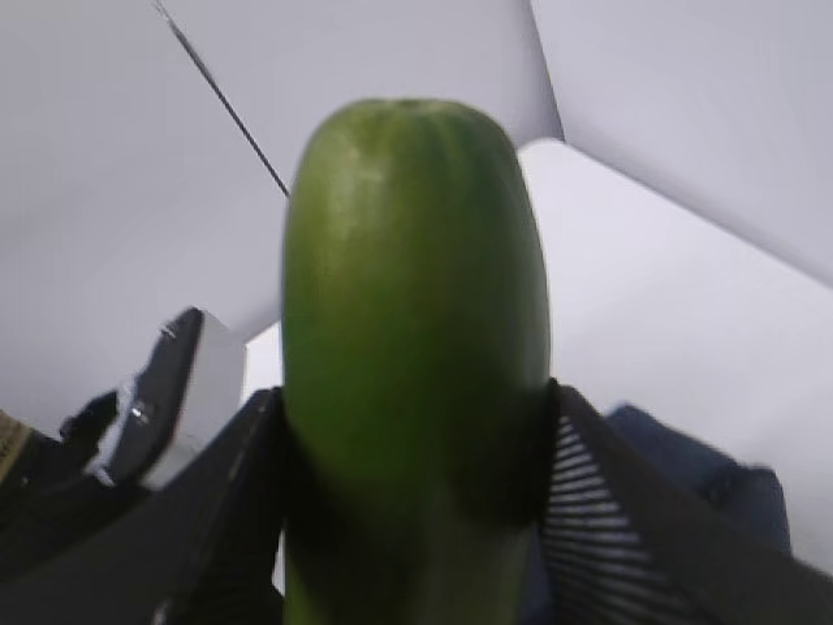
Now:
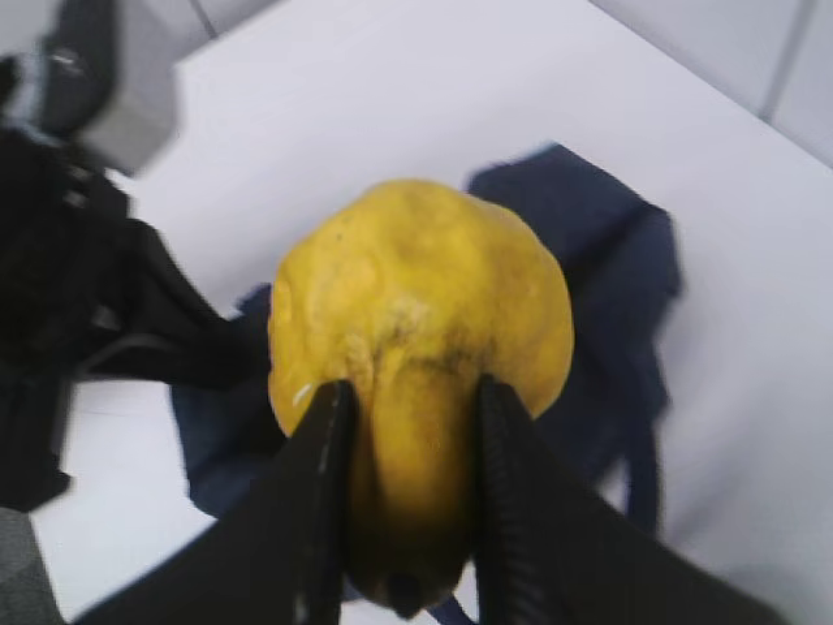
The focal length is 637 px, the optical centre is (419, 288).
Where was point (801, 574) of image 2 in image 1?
out of view
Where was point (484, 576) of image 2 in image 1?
on the gripper
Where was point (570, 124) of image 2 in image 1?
[656, 343]
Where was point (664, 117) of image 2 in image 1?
[756, 333]
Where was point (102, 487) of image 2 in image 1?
out of view
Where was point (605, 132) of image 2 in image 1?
[694, 350]
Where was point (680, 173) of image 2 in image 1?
[780, 394]
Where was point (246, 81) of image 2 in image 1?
hidden
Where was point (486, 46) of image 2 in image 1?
[566, 269]
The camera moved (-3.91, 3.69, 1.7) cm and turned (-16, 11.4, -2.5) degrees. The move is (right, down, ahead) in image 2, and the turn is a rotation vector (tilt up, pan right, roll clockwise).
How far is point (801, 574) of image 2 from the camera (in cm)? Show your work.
Match in image 1: out of view, so can't triangulate
Depth ≈ 35.3 cm
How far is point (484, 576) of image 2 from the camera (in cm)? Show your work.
Match in image 1: it moves with the camera, so can't triangulate
Depth ≈ 9.8 cm
